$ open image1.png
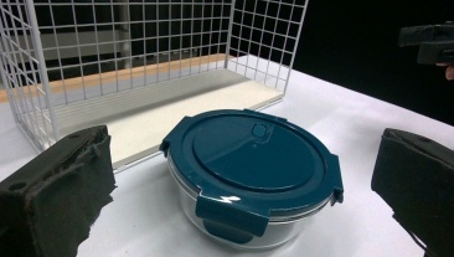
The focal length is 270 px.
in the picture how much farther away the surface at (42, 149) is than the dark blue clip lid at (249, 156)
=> 53mm
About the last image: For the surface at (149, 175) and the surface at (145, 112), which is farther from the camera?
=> The surface at (145, 112)
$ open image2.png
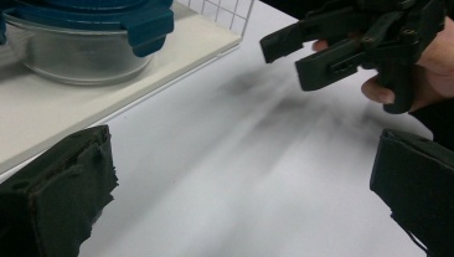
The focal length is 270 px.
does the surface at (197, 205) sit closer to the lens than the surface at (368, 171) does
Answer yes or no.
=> Yes
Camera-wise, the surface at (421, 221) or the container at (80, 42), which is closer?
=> The surface at (421, 221)
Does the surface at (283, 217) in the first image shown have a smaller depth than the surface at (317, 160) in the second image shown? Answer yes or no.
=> Yes
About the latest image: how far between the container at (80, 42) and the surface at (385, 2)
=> 237mm
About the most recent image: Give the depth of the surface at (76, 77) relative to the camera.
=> 225mm
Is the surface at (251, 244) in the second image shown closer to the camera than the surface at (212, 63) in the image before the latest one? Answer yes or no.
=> Yes
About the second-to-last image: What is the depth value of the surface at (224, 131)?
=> 259mm
